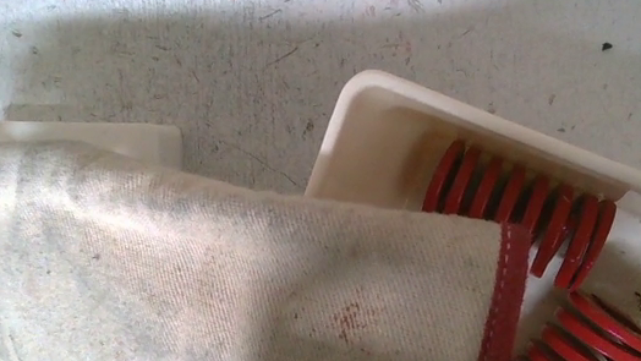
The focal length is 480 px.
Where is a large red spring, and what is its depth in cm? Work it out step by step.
Pixel: (476, 186)
Opposite edges: (430, 181), (600, 250)
Size in pixels = √((600 - 430)² + (250 - 181)²) = 183 px
Real size ≈ 5.1 cm
Depth = focal length × real size / size in pixels = 480 × 5.1 / 183 = 13.4 cm
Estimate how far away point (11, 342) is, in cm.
15.9
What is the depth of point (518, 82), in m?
0.162
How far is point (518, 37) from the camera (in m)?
0.160
